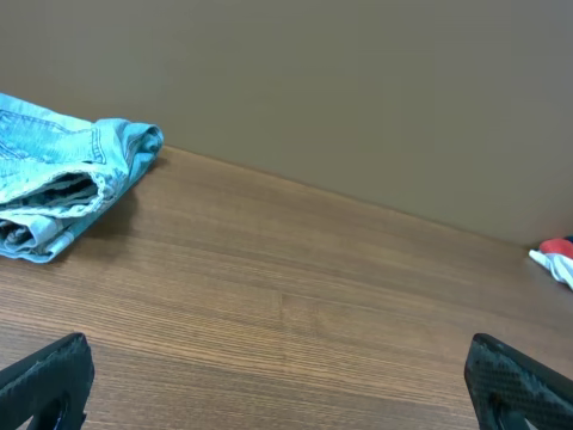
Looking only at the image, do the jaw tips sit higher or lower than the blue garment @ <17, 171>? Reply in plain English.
In the image, the jaw tips appear lower than the blue garment @ <17, 171>.

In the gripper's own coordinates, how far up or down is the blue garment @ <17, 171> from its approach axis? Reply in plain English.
For the arm to point straight at the blue garment @ <17, 171>, its up/down shift in the end effector's frame is 2.0 in down.

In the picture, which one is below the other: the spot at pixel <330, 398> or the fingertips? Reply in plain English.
The spot at pixel <330, 398> appears below the fingertips in the picture.

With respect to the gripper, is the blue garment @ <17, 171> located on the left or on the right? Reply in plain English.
Relative to my fingers, the blue garment @ <17, 171> is on my left.

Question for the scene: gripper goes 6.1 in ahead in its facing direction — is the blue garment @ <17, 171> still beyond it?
Yes

